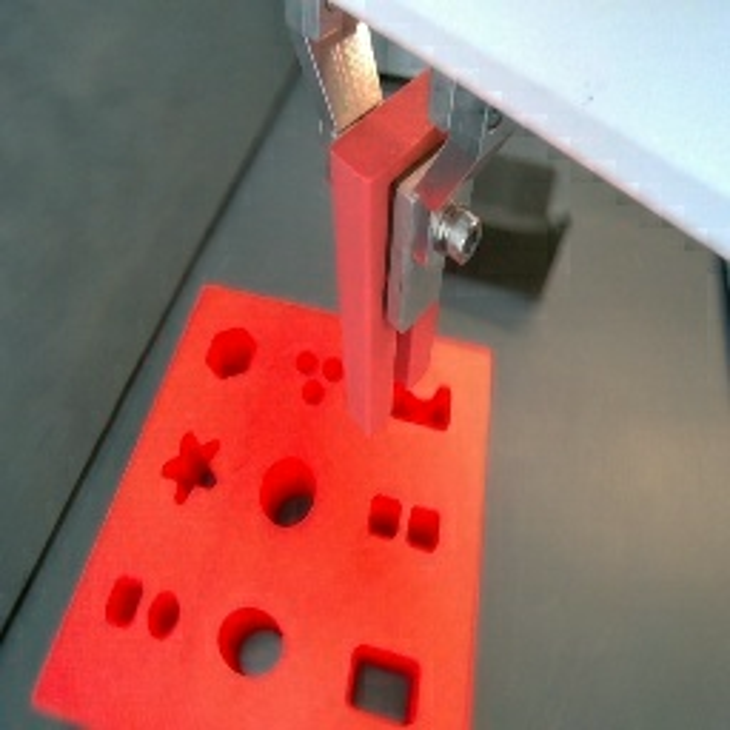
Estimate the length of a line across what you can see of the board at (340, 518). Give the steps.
True span ≈ 23.2 cm
Edge pixels: (112, 505), (479, 526)
Span in the image = √((479 − 112)² + (526 − 505)²) = 368 px
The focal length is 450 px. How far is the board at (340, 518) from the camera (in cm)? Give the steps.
Depth = focal length × true span / span in the image = 450 × 23.2 / 368 = 28.4 cm
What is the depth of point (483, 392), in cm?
31.7
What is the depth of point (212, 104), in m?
0.47
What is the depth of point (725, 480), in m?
0.34
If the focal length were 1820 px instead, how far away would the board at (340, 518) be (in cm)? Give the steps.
Depth = focal length × true span / span in the image = 1820 × 23.2 / 368 = 114.7 cm
